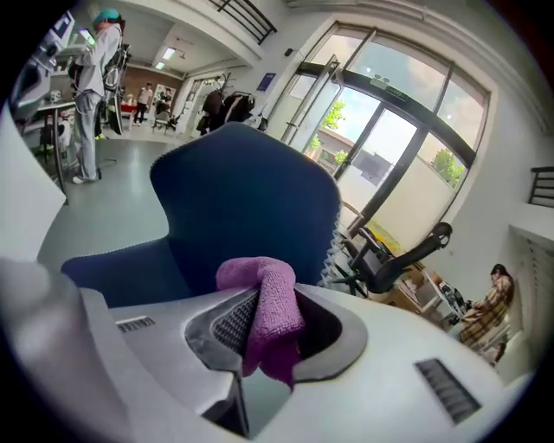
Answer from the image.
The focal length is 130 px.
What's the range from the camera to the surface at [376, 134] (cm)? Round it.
about 154 cm
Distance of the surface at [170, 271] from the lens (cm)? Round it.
about 28 cm
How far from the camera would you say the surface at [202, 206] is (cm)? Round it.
about 25 cm
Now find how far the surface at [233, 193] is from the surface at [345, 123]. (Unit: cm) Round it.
about 255 cm
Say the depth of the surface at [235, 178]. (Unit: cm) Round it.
about 21 cm
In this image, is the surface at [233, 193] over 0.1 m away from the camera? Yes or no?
yes
